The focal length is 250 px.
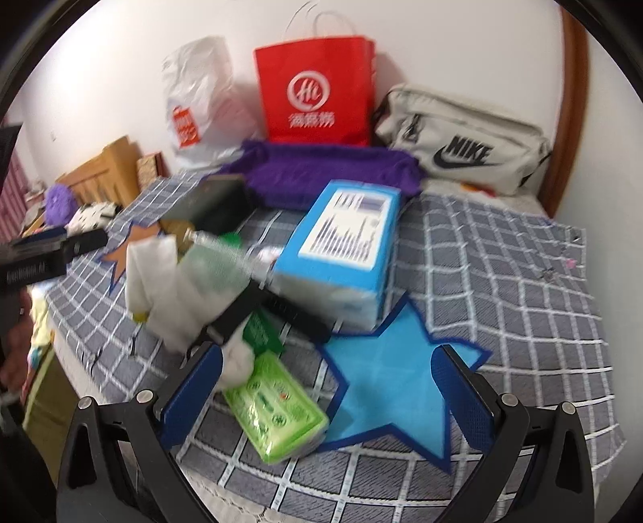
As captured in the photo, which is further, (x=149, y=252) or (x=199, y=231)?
(x=199, y=231)

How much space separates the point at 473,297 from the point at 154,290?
29.9cm

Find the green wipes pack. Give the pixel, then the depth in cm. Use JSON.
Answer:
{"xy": [277, 414], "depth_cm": 14.8}

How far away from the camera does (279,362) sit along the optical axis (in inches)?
7.14

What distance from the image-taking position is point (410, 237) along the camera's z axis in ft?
0.988

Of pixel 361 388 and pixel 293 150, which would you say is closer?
pixel 361 388

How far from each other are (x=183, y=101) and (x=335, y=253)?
500 millimetres

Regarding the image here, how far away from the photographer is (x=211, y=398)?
177mm

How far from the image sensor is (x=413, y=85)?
349 millimetres

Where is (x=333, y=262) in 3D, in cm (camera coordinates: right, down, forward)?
(0.5, -0.9, 20.0)

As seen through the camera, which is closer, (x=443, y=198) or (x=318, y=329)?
(x=318, y=329)

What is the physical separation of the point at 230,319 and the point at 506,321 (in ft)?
0.868

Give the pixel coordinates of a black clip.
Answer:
[257,310]

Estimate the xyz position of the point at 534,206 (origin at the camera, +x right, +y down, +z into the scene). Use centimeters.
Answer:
(44.5, -14.4, 37.6)

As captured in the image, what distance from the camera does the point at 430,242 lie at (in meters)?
0.292

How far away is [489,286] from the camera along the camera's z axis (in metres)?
0.232

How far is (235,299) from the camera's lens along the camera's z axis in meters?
0.200

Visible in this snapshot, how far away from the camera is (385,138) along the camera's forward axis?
1.458ft

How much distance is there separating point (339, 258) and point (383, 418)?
0.433ft
